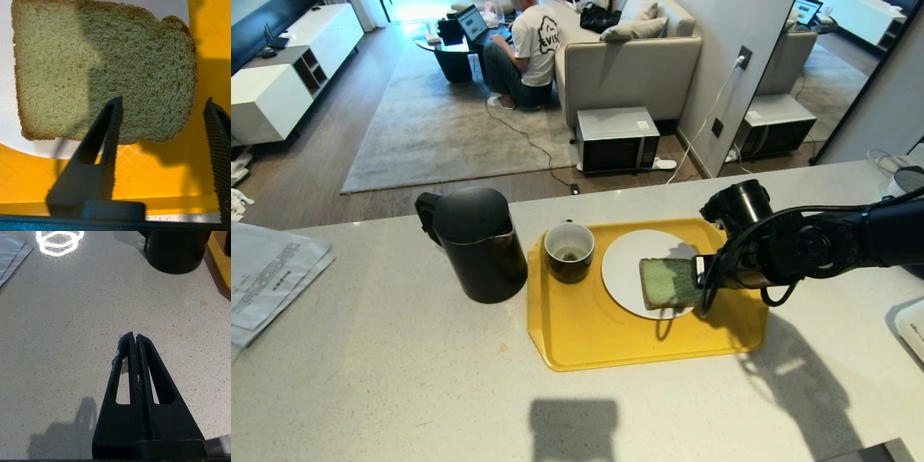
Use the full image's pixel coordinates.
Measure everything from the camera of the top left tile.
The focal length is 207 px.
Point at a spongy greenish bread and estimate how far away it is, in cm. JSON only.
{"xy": [104, 73], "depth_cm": 14.9}
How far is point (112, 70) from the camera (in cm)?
14.8
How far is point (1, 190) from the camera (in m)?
0.206
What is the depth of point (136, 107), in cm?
15.2
